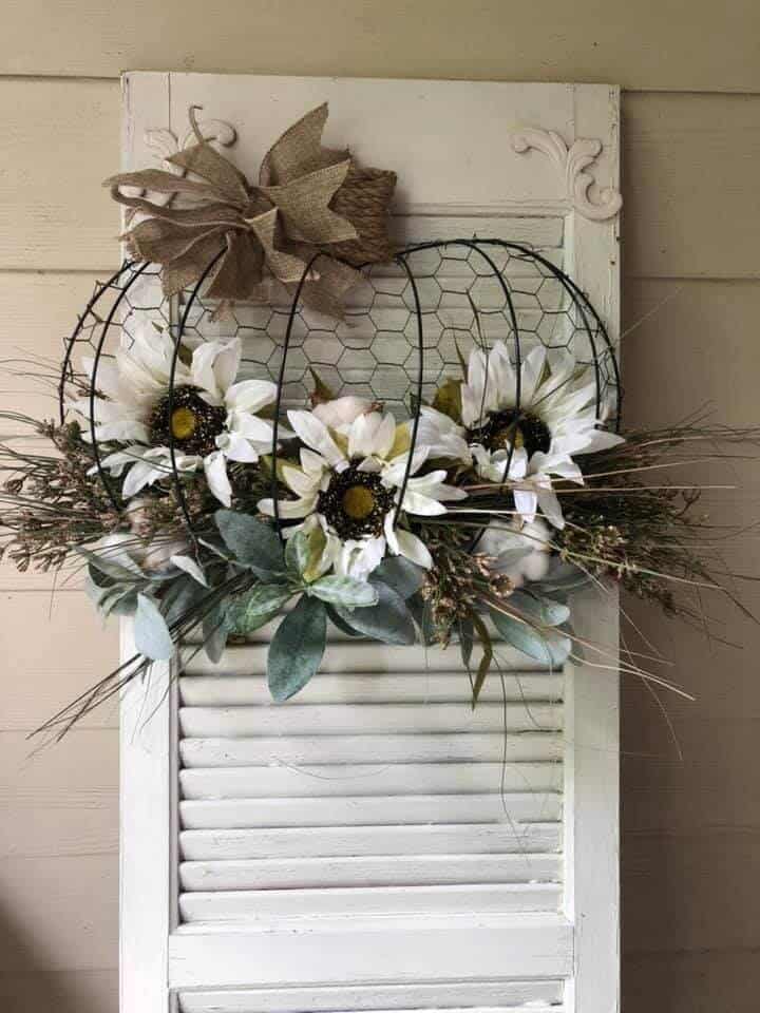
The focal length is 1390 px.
If I set the wire pumpkin frame beside the burlap bow, which one is bigger?
the wire pumpkin frame
How long would the white sunflower at (189, 415) be if I held it up to a ruler?
around 0.165 m
